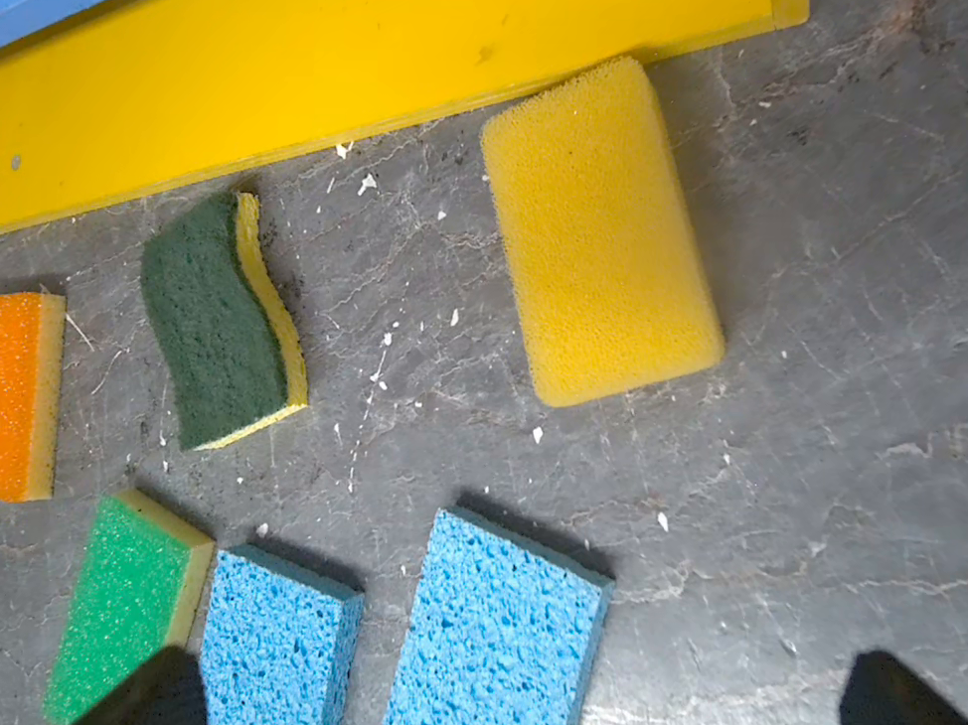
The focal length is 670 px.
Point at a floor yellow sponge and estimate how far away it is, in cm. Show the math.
Location: (601, 238)
Opposite edges: (554, 87), (636, 387)
Apparent span = √((636 - 554)² + (387 - 87)²) = 311 px
Physical span ≈ 11.2 cm
Distance from the camera = focal length · physical span / apparent span = 670 · 11.2 / 311 = 24.1 cm
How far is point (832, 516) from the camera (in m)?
0.232
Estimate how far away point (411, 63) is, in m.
0.309
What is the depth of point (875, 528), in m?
0.226
